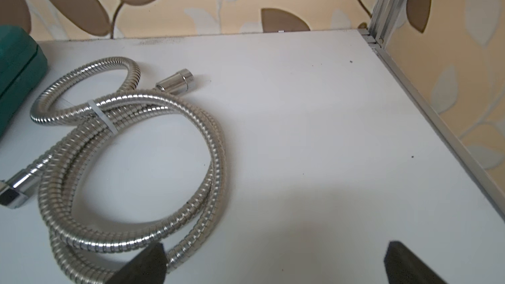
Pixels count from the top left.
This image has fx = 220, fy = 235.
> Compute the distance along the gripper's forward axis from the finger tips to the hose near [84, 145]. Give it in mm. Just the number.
124
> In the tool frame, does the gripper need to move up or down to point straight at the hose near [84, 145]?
down
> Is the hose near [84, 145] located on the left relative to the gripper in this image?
yes
